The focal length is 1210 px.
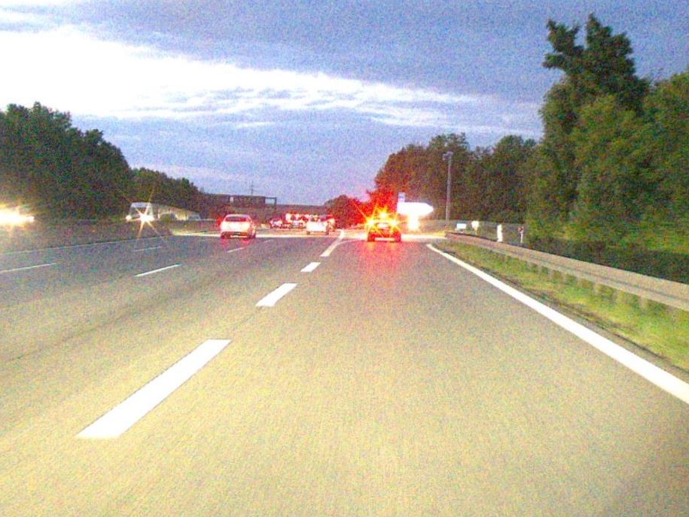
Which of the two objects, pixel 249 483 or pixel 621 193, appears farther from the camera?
pixel 621 193

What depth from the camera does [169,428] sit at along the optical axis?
8779mm

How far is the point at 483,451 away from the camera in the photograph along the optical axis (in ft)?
25.7

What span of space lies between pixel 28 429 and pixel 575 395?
4.40 m

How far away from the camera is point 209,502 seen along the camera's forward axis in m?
6.46

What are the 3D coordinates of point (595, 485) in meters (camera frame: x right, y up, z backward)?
(1.42, -1.22, -6.81)

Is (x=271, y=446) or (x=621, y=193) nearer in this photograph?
(x=271, y=446)

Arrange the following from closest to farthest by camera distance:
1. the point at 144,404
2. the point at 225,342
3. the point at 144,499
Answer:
1. the point at 144,499
2. the point at 144,404
3. the point at 225,342

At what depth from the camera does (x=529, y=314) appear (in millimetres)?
18562

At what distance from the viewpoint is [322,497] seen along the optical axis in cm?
658

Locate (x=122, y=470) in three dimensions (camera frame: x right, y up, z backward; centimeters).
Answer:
(-132, -120, -737)

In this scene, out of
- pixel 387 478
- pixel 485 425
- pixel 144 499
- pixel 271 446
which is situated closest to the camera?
pixel 144 499

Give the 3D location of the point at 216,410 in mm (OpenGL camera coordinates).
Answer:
(-981, -1120, -9474)

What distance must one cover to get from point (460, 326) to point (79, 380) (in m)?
6.71

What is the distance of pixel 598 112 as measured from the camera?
38477 millimetres

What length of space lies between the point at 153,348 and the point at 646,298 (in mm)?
8128

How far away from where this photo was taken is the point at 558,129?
4210 cm

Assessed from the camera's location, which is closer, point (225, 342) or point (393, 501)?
point (393, 501)

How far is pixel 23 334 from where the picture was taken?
50.9ft

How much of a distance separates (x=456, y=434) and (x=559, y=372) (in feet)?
11.9

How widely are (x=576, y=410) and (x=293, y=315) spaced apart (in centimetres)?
931

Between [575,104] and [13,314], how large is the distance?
93.5 ft

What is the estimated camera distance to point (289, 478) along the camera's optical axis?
23.6ft
